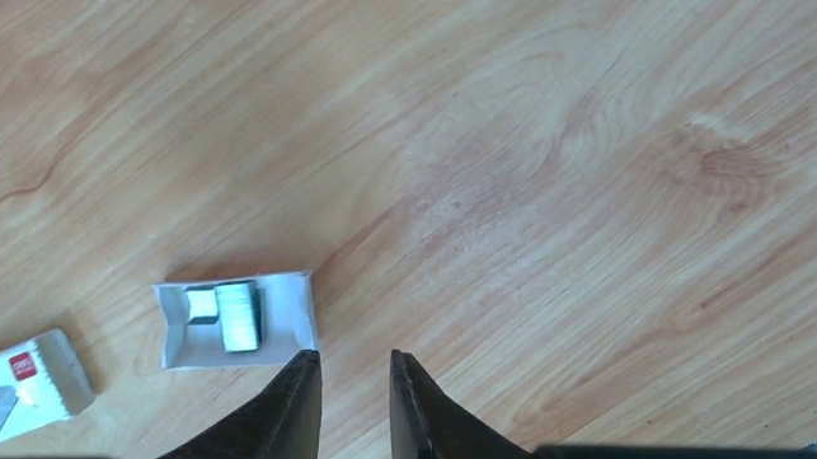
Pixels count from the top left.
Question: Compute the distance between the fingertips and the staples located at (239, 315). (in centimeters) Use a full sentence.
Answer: The staples located at (239, 315) are located 5.2 centimetres from the end effector's fingertips.

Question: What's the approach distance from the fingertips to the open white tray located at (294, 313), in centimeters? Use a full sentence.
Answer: The along-axis distance from the fingertips to the open white tray located at (294, 313) works out to 3.6 centimetres.

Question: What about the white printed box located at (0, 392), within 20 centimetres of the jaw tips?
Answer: yes

